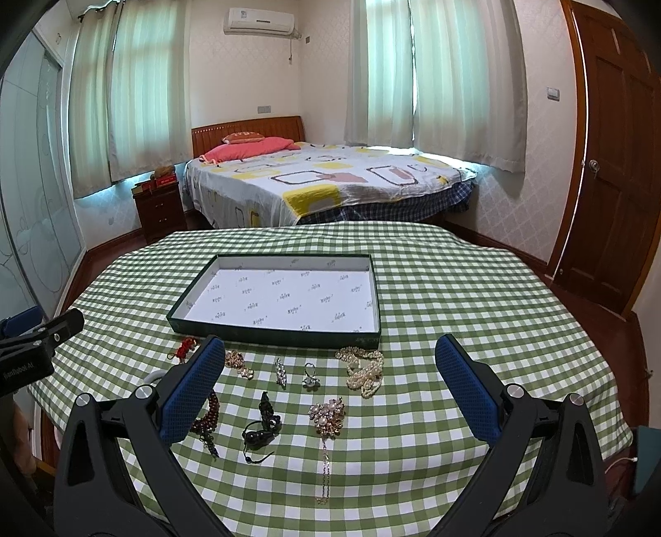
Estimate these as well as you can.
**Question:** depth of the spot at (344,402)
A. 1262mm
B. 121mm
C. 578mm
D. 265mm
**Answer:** D

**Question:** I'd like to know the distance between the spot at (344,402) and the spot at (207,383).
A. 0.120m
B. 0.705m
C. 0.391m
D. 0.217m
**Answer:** D

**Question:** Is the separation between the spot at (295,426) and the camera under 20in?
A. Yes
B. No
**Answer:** A

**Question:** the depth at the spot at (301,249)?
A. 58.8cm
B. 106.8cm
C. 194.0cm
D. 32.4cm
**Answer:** A

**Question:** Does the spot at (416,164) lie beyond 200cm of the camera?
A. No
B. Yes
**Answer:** A

